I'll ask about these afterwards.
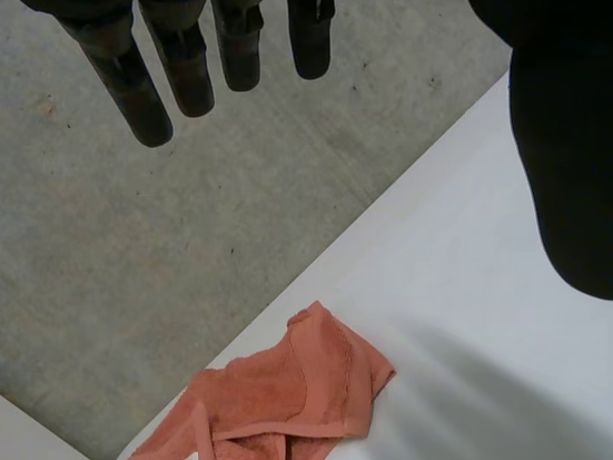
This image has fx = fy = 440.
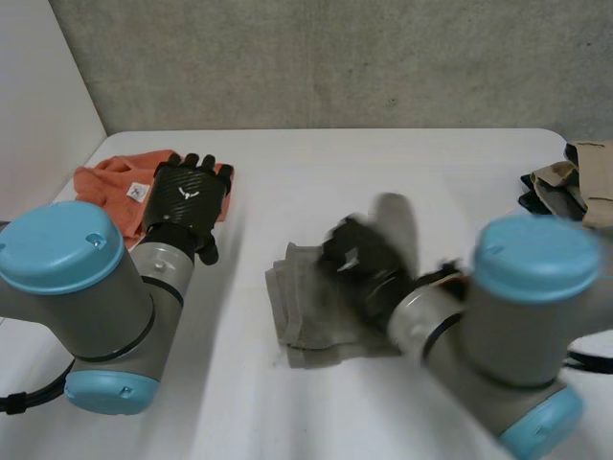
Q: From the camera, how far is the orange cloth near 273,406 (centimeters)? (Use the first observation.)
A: 36.5 centimetres
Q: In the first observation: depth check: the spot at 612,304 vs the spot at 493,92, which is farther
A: the spot at 493,92
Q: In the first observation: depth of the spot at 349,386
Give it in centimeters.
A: 30.5 centimetres
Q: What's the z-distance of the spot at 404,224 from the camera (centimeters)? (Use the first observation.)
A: 52.4 centimetres
